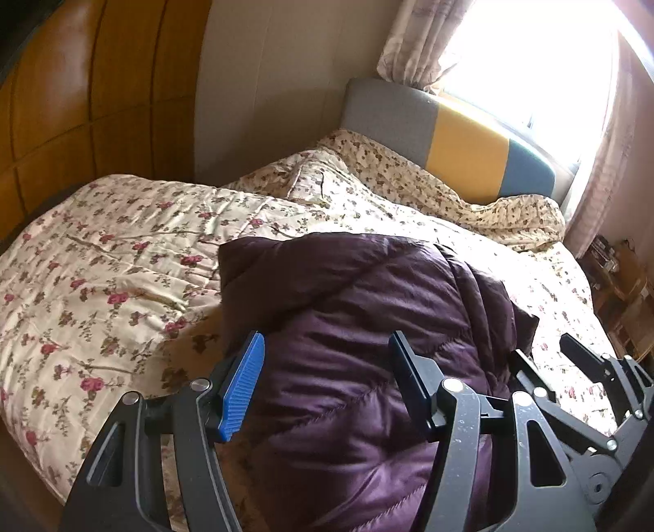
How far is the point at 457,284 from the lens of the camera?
15.7cm

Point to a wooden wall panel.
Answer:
(82, 102)

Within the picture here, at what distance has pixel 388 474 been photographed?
89 mm

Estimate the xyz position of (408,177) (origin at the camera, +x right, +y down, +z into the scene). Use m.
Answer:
(0.314, -0.368, 0.882)

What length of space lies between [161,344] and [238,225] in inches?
8.43

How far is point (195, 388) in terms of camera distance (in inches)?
2.73

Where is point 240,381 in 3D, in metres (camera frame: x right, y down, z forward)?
(-0.032, 0.040, 0.084)

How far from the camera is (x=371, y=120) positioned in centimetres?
85.0

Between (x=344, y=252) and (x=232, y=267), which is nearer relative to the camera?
(x=344, y=252)

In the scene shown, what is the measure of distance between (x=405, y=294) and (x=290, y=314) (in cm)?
7.3

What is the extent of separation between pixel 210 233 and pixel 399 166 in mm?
782

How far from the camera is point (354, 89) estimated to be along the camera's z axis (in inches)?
32.16

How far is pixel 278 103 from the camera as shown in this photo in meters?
1.11

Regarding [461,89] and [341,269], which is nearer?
[341,269]

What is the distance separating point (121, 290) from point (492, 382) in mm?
379

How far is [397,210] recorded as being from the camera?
2.153 ft

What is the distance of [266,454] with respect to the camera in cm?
10.8

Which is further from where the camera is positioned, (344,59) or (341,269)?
(344,59)

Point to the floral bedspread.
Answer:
(102, 262)
